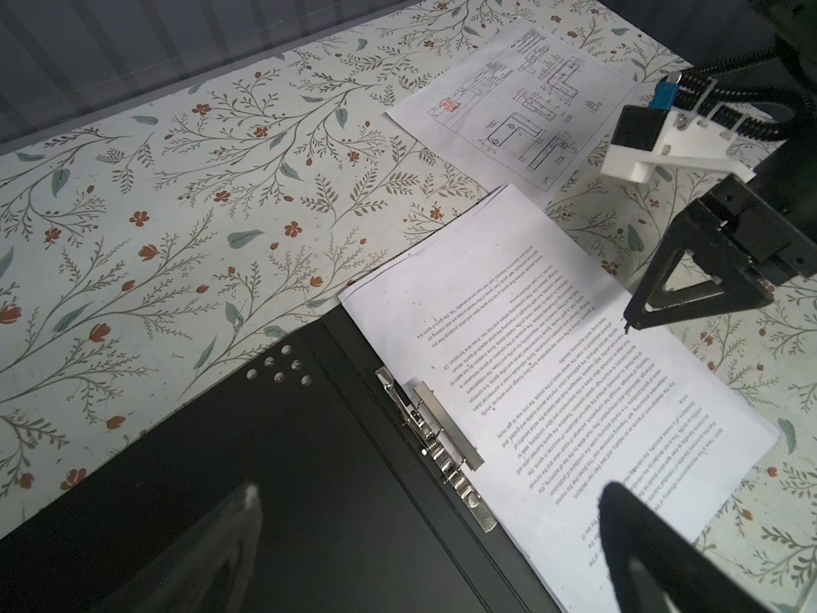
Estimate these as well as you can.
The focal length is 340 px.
fingertips to the drawing sheet at column 511, row 116, full move in tool frame pls
(Unit: meters) Return JSON. Use signs: + is right and down and forward.
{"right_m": 0.108, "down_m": -0.094, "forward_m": 0.416}

What distance is the metal clip at column 433, row 450 from the robot's fingertips (meters)? Return JSON.
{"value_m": 0.171}

